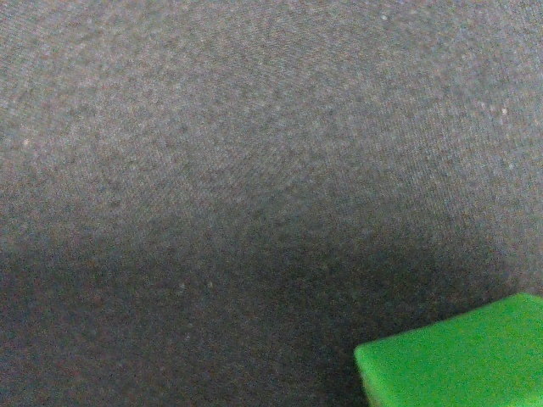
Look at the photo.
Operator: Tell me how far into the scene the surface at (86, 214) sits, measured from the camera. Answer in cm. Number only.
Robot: 9.0
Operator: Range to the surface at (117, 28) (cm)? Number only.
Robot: 9.0
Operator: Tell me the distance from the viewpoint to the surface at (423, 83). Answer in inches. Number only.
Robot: 3.5
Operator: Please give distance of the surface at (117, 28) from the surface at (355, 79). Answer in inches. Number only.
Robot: 1.7
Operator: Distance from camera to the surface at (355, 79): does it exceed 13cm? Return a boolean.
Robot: false
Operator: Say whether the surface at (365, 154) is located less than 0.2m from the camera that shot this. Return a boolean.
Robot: true
